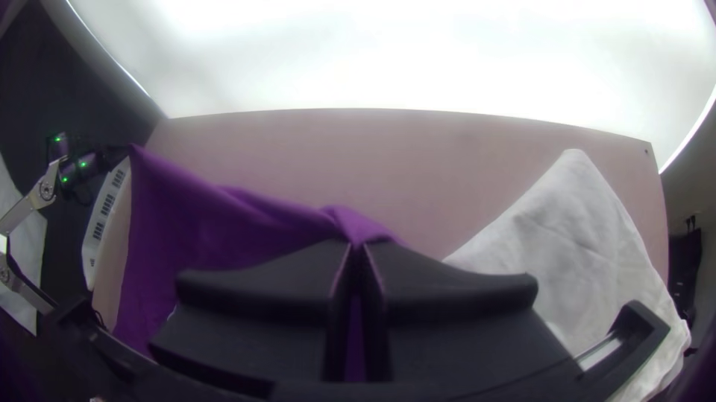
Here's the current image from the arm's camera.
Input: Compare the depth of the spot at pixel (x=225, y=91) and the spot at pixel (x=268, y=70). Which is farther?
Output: The spot at pixel (x=225, y=91).
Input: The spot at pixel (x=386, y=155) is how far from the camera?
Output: 30.6 cm.
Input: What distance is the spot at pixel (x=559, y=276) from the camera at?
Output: 14.3 cm.
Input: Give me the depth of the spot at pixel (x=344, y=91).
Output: 51.5 cm.
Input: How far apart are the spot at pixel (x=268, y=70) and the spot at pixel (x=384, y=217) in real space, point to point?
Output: 43.7 cm.
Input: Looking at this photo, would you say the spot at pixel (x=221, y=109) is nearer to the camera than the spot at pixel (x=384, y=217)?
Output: No.
